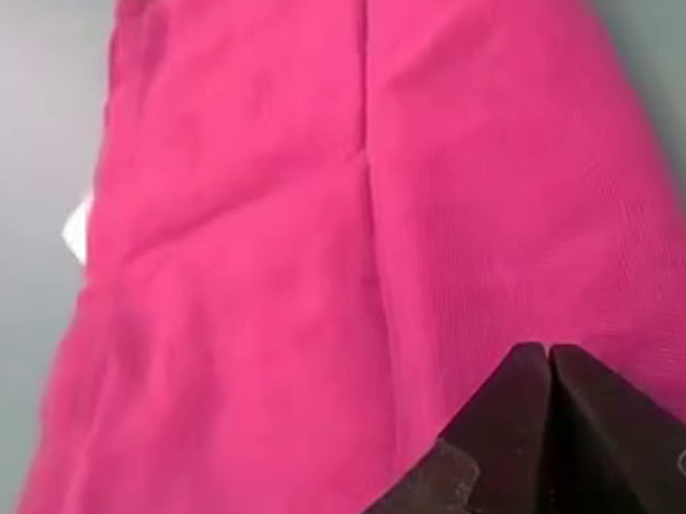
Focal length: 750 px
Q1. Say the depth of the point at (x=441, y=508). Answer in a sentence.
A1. The point at (x=441, y=508) lies at roughly 6 centimeters from the camera.

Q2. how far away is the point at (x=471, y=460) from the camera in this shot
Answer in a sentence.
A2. The estimated depth of the point at (x=471, y=460) from the camera is 7 centimeters.

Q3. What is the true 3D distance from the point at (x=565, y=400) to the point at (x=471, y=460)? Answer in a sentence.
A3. The Euclidean distance from the point at (x=565, y=400) to the point at (x=471, y=460) measures 2 centimeters.

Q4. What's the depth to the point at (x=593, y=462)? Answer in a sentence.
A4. The camera sees the point at (x=593, y=462) at a depth of 7 centimeters.

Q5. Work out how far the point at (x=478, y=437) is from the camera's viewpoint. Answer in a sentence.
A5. From the lens, the point at (x=478, y=437) is about 7 centimeters away.

